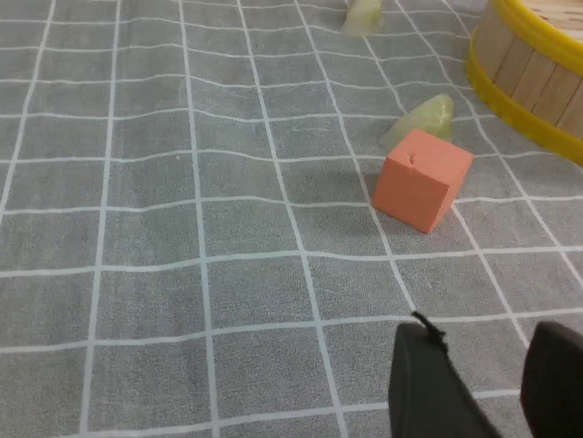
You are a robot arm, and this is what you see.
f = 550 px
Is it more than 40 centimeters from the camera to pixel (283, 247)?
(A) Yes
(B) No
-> B
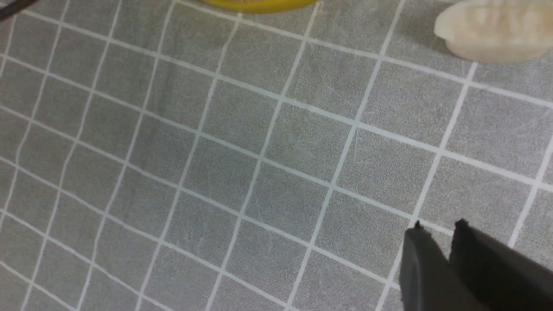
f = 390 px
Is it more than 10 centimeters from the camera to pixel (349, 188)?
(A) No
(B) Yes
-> B
